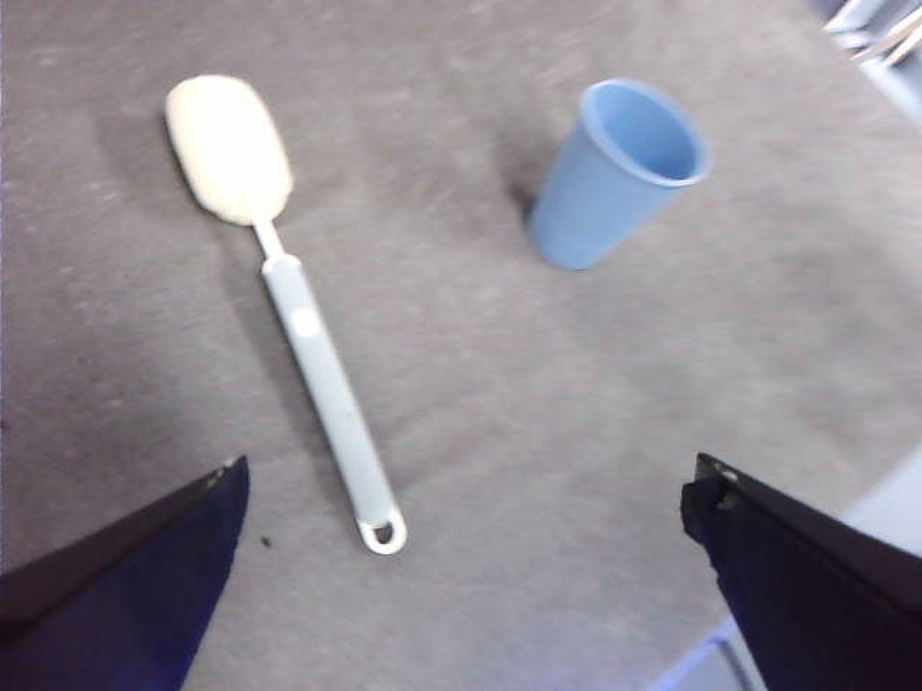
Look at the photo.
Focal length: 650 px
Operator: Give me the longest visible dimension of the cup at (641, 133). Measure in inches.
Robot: ~4.6 in
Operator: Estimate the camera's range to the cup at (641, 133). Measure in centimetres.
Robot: ~42.2 cm
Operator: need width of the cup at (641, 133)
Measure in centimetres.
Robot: ~7.0 cm
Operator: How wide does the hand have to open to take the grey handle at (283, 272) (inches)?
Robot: ~0.8 in
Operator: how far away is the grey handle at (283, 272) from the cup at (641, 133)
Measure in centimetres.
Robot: ~24.2 cm
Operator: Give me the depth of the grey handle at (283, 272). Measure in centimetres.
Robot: ~35.1 cm
